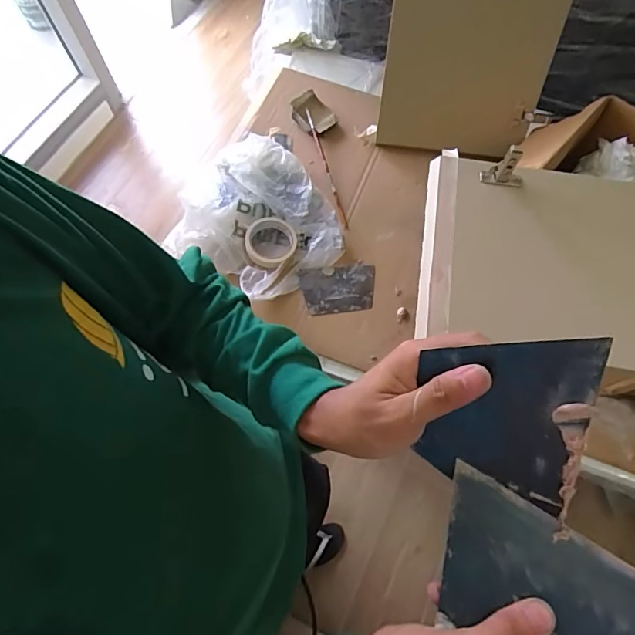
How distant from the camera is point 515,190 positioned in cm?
73.5

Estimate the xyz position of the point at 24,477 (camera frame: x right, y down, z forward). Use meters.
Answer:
(-0.143, 0.078, 0.239)

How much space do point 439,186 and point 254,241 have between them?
1.205 ft

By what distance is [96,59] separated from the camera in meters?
1.772

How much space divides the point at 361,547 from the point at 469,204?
115.0 centimetres

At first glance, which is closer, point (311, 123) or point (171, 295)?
point (171, 295)

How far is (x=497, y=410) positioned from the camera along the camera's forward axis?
0.922 feet

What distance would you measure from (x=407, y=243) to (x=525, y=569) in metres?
0.676

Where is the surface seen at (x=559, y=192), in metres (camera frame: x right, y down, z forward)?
(0.391, -0.202, 0.716)

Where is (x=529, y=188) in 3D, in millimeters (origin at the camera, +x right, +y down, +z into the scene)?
(346, -210, 723)

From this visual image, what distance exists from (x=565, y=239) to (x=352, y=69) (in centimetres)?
63.5

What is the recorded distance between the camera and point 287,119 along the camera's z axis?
3.245 ft

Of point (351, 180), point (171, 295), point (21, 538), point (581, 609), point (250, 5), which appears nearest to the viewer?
point (21, 538)

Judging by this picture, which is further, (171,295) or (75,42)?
(75,42)

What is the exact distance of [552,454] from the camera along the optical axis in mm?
272

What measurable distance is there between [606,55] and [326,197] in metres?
0.629

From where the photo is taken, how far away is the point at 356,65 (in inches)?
41.29

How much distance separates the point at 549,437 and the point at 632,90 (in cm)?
99.2

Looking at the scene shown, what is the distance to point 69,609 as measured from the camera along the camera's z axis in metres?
0.243

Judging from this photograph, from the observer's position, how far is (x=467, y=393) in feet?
0.899

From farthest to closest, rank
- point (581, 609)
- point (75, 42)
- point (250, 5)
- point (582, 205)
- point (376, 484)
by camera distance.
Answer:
point (250, 5) → point (75, 42) → point (376, 484) → point (582, 205) → point (581, 609)

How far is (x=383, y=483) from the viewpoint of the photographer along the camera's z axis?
153.3cm

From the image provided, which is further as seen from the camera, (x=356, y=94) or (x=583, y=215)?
(x=356, y=94)
